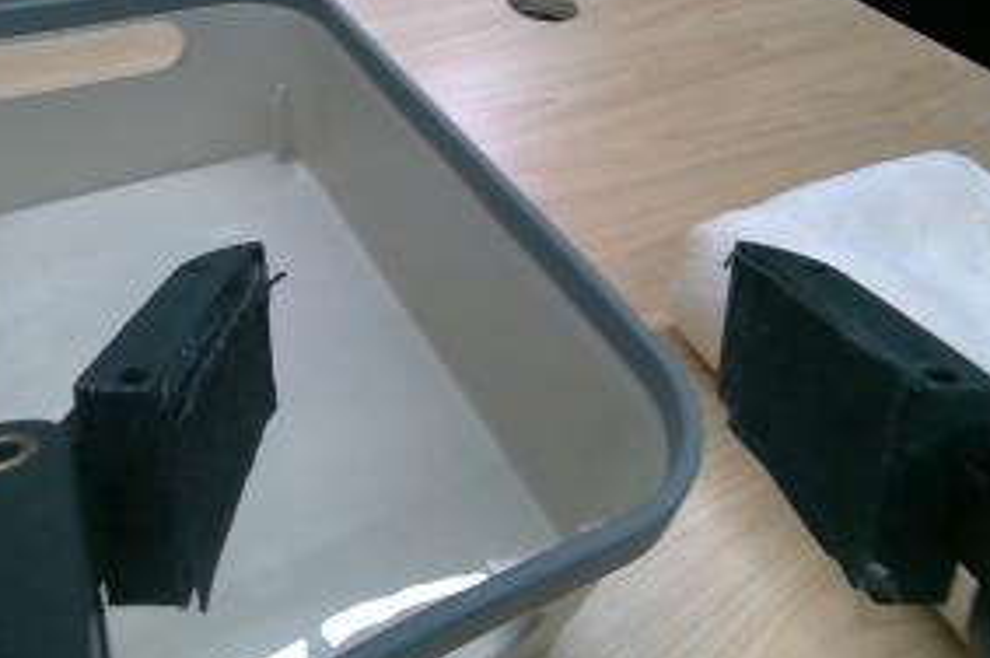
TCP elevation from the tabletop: 145 millimetres
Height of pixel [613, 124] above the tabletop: 0 millimetres
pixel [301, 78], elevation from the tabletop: 50 millimetres
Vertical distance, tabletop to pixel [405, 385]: 0 millimetres
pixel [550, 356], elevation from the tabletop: 58 millimetres
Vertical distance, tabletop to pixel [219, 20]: 73 millimetres
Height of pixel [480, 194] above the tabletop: 81 millimetres
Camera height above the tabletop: 228 millimetres
